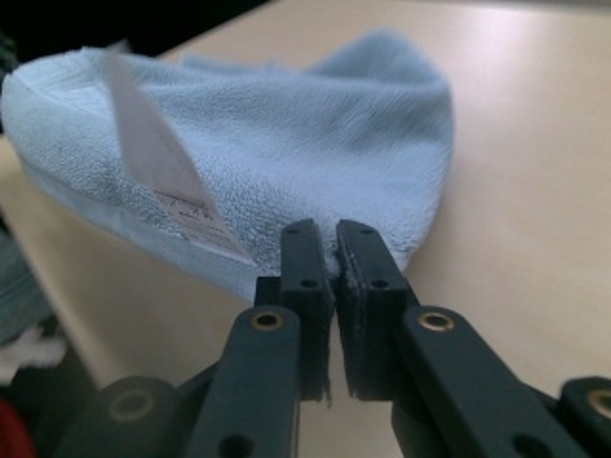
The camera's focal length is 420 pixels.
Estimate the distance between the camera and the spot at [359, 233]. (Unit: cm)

It's 10.6 centimeters away.

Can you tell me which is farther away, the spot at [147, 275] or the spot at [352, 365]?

The spot at [147, 275] is farther.

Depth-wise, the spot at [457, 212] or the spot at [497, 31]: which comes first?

I'd say the spot at [457, 212].

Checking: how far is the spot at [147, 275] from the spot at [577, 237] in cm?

Estimated: 28.3 centimeters.

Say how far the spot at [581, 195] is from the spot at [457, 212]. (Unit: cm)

Approximately 7.8 centimeters.

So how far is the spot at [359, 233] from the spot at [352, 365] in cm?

Looks like 3.4 centimeters.

